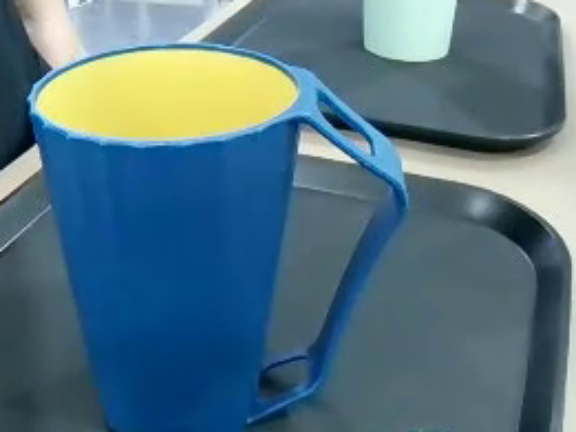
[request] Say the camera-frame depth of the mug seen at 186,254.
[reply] About 21.3 cm
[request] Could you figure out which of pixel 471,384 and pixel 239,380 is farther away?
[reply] Pixel 471,384
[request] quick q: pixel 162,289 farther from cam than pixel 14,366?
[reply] No
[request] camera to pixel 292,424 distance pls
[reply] About 27.1 cm
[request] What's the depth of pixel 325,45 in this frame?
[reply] About 60.7 cm
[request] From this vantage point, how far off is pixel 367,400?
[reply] About 28.3 cm
